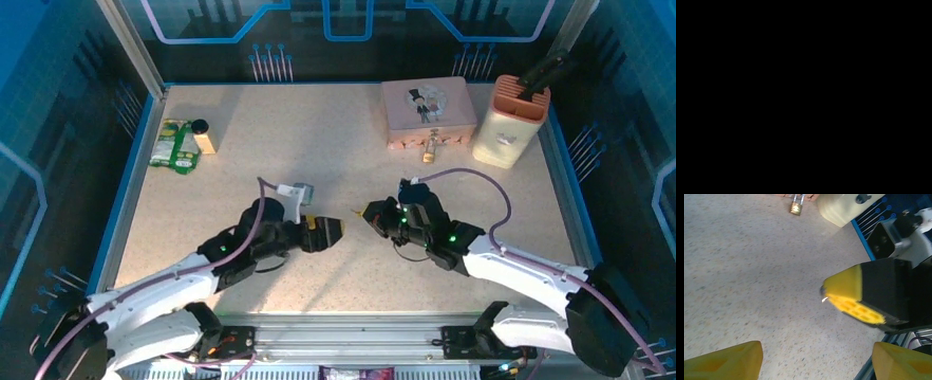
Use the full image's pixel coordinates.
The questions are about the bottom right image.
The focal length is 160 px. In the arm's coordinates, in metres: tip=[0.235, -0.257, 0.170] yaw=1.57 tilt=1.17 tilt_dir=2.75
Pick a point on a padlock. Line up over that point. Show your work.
Padlock: pixel (796, 208)
Going straight down, the gripper lands at: (732, 369)
Gap right in the image: about 0.047 m
Gap up in the image: about 0.363 m
Image right, in the arm's axes = (cos(yaw), sin(yaw)) = (cos(1.57), sin(1.57)) = (0.001, 1.000)
Image up, in the arm's axes = (-sin(yaw), cos(yaw)) = (-1.000, 0.001)
Move = gap right * image right + gap up * image up = 0.047 * (0.001, 1.000) + 0.363 * (-1.000, 0.001) = (-0.363, 0.047) m
Target = tip + move = (0.235, -0.257) + (-0.363, 0.047) = (-0.128, -0.210) m
Distance to move = sqrt((-0.363)^2 + 0.047^2) = 0.366 m
Lined up to begin with (within 0.02 m)? 0.366 >= 0.02, so no
